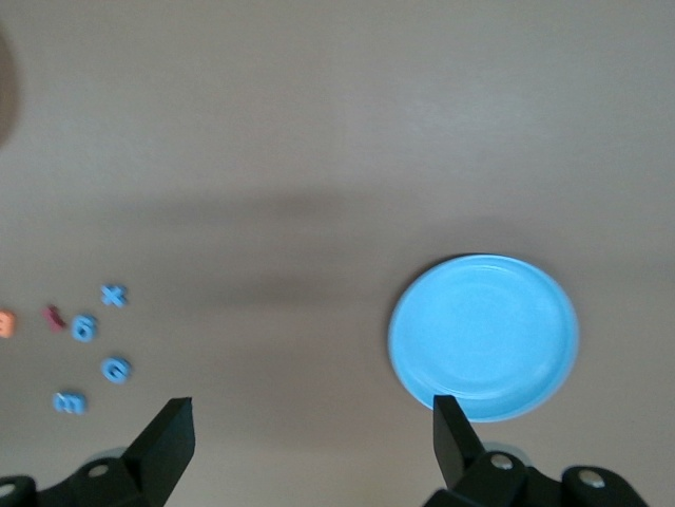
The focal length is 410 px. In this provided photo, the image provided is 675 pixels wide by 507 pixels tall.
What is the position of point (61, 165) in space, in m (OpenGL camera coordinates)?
(-0.325, 0.105, -0.472)

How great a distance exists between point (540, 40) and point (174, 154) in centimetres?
39.9

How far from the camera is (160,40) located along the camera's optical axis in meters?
0.431

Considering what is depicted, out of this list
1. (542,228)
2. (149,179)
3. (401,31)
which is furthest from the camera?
(149,179)

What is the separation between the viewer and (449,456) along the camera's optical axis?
0.409ft

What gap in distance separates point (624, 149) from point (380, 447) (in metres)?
0.436

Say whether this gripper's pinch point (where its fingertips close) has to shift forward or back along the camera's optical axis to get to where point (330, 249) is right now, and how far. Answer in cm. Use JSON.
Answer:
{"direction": "forward", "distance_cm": 30.0}

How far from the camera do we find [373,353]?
1.596 feet

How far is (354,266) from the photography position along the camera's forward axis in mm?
466

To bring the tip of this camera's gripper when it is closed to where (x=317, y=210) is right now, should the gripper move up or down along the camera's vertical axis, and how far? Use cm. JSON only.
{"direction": "up", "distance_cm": 10.9}

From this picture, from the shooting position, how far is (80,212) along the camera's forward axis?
0.482m

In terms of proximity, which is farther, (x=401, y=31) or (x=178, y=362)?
(x=178, y=362)

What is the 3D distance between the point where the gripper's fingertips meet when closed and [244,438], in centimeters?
42.3

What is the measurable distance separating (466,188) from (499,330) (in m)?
0.165

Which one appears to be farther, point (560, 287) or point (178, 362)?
point (178, 362)

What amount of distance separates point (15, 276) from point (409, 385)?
506mm

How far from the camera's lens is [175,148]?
1.492ft

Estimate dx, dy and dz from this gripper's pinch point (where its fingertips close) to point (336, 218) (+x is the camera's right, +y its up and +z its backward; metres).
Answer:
(0.008, 0.101, -0.291)

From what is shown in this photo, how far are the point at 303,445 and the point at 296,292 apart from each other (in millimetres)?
207

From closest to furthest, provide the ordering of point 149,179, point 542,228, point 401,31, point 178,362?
point 401,31
point 542,228
point 149,179
point 178,362

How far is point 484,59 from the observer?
0.405 metres

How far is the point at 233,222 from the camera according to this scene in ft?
1.531

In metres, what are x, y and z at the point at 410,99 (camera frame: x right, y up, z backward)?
(0.073, 0.160, -0.420)

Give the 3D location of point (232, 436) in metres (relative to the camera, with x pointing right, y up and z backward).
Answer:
(-0.140, -0.237, -0.531)

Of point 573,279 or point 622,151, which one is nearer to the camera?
point 622,151

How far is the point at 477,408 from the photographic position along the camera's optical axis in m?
0.472

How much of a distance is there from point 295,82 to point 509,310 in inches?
13.37
